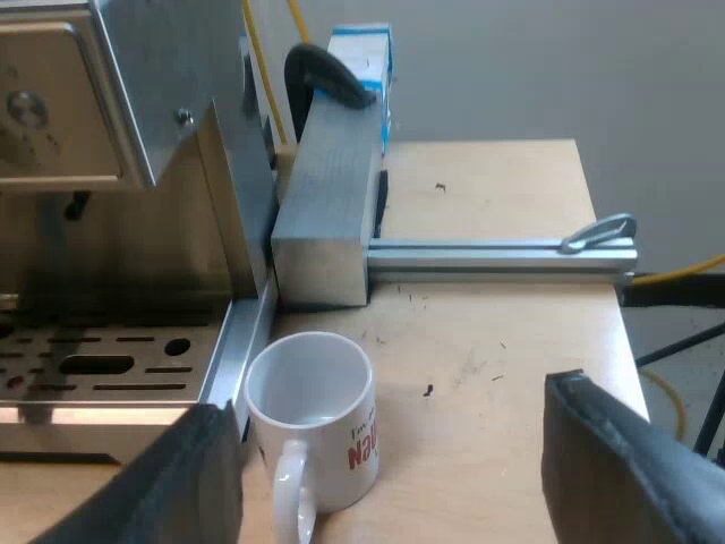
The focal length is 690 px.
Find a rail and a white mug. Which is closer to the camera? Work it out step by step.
Rail: at (499, 261), depth: about 62.2 cm
White mug: at (312, 410), depth: about 51.2 cm
Compare the depths: 51.2 < 62.2
Answer: white mug
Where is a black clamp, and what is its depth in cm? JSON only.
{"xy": [323, 70], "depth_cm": 75.7}
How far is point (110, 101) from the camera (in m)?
0.33
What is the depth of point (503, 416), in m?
0.52
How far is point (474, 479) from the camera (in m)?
0.48
